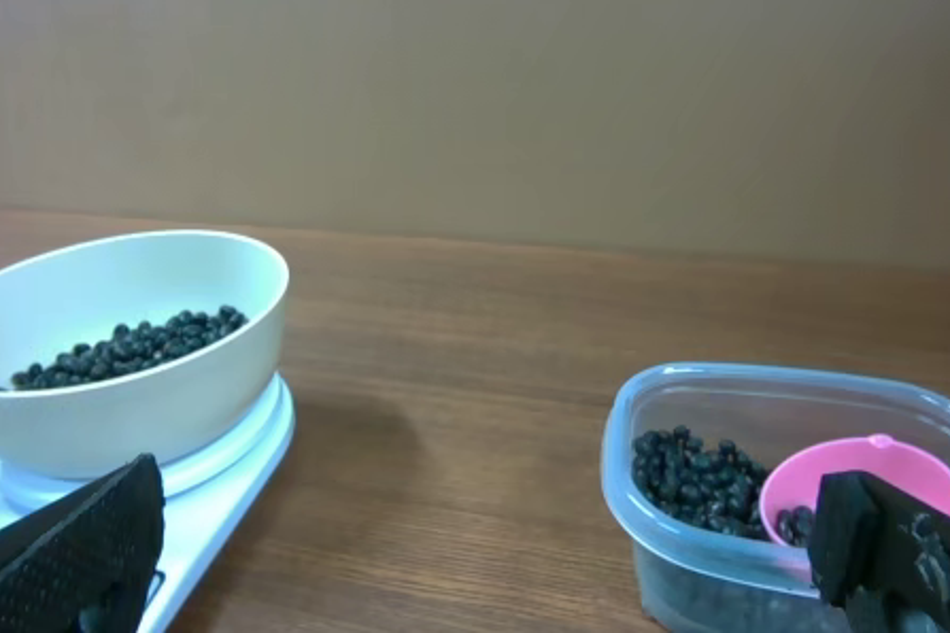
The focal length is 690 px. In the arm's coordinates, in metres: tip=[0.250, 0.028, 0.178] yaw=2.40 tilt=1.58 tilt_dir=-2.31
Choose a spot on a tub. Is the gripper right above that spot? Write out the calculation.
Tub: at (783, 400)
Spot straight below the gripper: below the picture
Offset right in the picture ≈ 0.130 m
Offset up in the picture ≈ 0.194 m
Picture right, in the arm's axes = (cos(yaw), sin(yaw)) = (cos(2.40), sin(2.40)) = (-0.737, 0.675)
Picture up, in the arm's axes = (-sin(yaw), cos(yaw)) = (-0.675, -0.737)
Move = offset right · picture right + offset up · picture up = 0.130 · (-0.737, 0.675) + 0.194 · (-0.675, -0.737) = (-0.227, -0.055) m
Goal = tip + move = (0.250, 0.028) + (-0.227, -0.055) = (0.023, -0.027) m
Length of the move = √((-0.227)² + (-0.055)²) = 0.234 m
Lined up (within 0.02 m)? 0.234 ≥ 0.02, so no
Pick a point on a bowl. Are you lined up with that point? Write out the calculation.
Bowl: at (124, 400)
Spot straight below the gripper: below the picture
Offset right in the picture ≈ -0.155 m
Offset up in the picture ≈ 0.155 m
Picture right, in the arm's axes = (cos(yaw), sin(yaw)) = (cos(2.40), sin(2.40)) = (-0.737, 0.675)
Picture up, in the arm's axes = (-sin(yaw), cos(yaw)) = (-0.675, -0.737)
Move = offset right · picture right + offset up · picture up = -0.155 · (-0.737, 0.675) + 0.155 · (-0.675, -0.737) = (0.010, -0.219) m
Goal = tip + move = (0.250, 0.028) + (0.010, -0.219) = (0.260, -0.191) m
Length of the move = √(0.010² + (-0.219)²) = 0.219 m
Lined up (within 0.02 m)? 0.219 ≥ 0.02, so no
